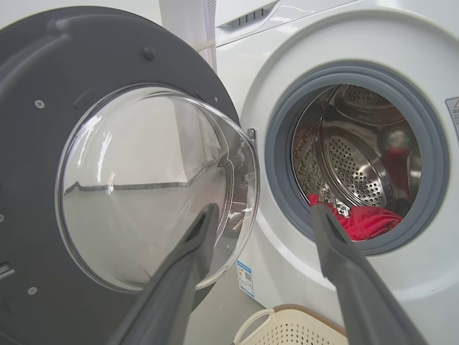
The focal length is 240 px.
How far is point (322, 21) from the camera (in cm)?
34.4
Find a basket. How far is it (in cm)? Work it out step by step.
Position in the image: (295, 326)
Edge pixels: (243, 324), (335, 324)
Size in the image = 335 - 243 = 92 px
True size ~ 19.2 cm
Distance from the camera = focal length * true size / size in the image = 240 * 19.2 / 92 = 50.1 cm
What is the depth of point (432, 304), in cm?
33.2
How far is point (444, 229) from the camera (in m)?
0.313
